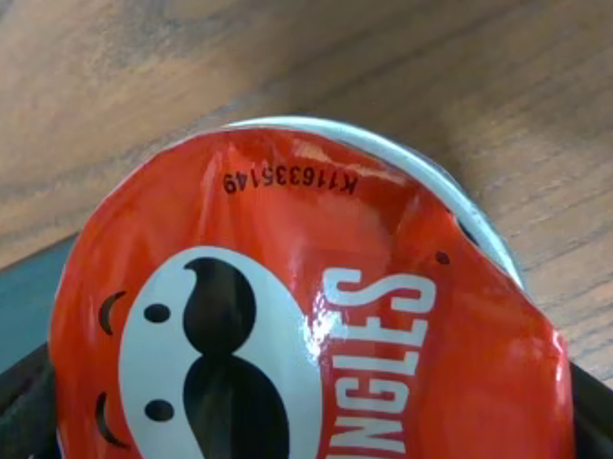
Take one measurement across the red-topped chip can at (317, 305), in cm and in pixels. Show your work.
Actual size ≈ 6.3 cm
Endpoints: (55, 307), (531, 305)
Apparent size = √((531 − 55)² + (307 − 305)²) = 476 px
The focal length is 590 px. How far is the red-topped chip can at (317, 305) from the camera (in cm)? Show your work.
Depth = focal length × actual size ÷ apparent size = 590 × 6.3 ÷ 476 = 7.8 cm
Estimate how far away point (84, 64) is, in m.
0.197
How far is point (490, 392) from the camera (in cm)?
7.0
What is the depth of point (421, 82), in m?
0.168
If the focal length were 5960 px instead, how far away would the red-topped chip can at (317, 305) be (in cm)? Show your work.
Depth = focal length × actual size ÷ apparent size = 5960 × 6.3 ÷ 476 = 78.9 cm
